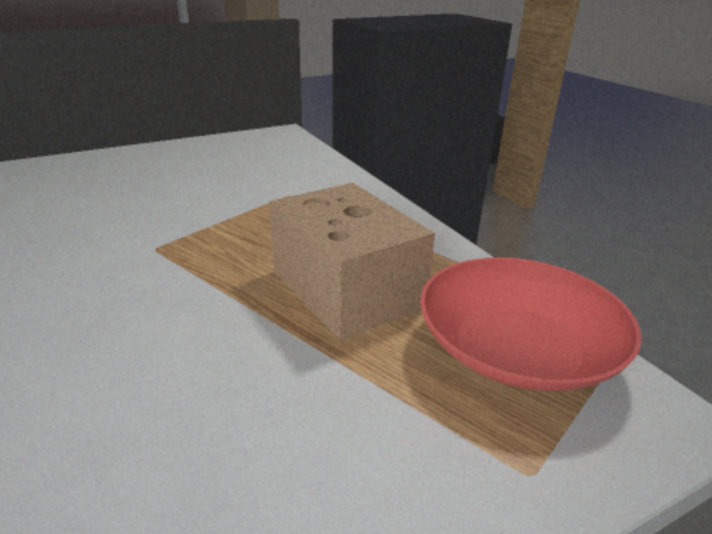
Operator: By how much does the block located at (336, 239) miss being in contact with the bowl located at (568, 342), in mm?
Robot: about 7 millimeters
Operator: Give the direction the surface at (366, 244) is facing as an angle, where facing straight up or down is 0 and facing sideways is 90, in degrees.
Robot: about 1°
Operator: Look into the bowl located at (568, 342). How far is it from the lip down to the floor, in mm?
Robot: about 33 millimeters
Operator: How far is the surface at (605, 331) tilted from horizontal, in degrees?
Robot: about 44°
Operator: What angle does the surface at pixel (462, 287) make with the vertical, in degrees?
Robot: about 44°
